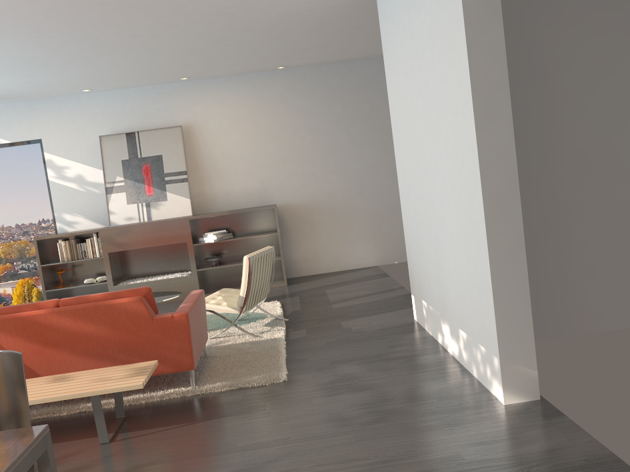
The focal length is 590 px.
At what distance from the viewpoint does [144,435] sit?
12.2 feet

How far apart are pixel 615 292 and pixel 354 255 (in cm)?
490

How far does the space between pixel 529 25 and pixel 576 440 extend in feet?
9.62

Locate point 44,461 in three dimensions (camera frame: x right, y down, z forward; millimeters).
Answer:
(-962, 800, 2098)

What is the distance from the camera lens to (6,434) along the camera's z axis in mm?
2088

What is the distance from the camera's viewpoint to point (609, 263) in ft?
14.9

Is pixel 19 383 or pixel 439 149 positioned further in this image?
pixel 439 149

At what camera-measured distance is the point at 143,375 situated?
3.79 metres

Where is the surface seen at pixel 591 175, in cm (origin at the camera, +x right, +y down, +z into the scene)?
(209, -46, 448)

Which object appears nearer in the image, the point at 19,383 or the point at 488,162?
the point at 19,383

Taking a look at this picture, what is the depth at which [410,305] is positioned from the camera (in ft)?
20.6

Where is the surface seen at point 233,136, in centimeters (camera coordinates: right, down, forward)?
(-123, -149, 888)

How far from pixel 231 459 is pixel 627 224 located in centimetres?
339

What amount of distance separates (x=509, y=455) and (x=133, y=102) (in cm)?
752

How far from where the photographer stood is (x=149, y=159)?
28.3 feet

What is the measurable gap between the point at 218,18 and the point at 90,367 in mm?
3512

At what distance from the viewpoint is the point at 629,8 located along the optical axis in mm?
4391

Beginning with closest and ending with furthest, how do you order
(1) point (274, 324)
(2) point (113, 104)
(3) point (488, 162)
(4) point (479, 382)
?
(3) point (488, 162)
(4) point (479, 382)
(1) point (274, 324)
(2) point (113, 104)

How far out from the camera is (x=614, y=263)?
4553 millimetres

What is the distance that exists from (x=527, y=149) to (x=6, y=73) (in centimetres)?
586

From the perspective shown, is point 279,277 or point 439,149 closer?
point 439,149

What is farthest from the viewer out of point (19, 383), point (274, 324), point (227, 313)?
point (227, 313)

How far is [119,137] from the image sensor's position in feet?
28.3
